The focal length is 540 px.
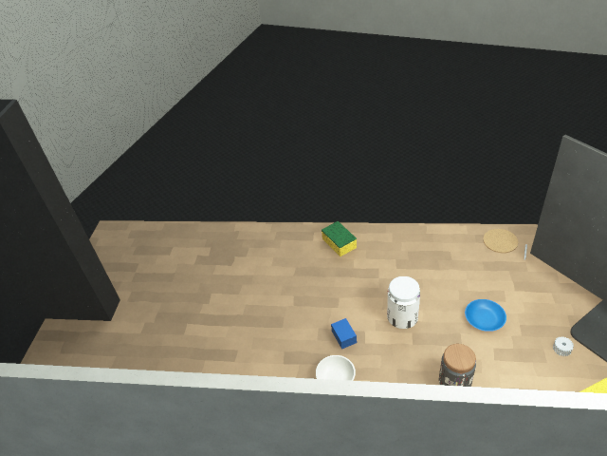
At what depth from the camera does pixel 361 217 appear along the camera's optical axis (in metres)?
2.83

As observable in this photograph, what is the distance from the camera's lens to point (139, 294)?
59.42 inches

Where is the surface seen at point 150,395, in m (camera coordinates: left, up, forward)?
(0.199, -0.218, 0.703)

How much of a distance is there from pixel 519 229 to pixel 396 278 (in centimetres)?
48.0

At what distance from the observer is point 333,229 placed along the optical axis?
5.145 feet

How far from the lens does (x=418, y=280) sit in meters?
1.45

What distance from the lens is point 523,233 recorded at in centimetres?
154.2

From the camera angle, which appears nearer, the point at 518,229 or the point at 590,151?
the point at 590,151

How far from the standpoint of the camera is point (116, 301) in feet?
4.85

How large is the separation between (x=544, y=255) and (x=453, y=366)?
413 mm

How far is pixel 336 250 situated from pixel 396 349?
35.6 cm

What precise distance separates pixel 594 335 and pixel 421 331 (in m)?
0.40

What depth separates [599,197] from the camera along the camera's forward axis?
1131mm

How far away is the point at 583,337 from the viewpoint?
4.160 ft

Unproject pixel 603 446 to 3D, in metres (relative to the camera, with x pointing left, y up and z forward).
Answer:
(-0.369, -0.268, 0.663)

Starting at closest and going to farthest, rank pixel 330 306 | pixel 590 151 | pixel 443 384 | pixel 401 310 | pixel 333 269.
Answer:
1. pixel 590 151
2. pixel 443 384
3. pixel 401 310
4. pixel 330 306
5. pixel 333 269

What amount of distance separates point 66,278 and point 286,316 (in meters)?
0.56

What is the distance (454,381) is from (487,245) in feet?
1.61

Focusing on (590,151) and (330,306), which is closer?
(590,151)

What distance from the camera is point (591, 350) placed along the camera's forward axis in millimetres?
1247

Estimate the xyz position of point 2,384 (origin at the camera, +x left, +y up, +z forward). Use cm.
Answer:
(40.6, -21.0, 72.8)

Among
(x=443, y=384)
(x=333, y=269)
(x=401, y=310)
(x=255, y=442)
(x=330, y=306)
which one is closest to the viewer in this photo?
(x=255, y=442)

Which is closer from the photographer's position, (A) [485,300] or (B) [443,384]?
(B) [443,384]
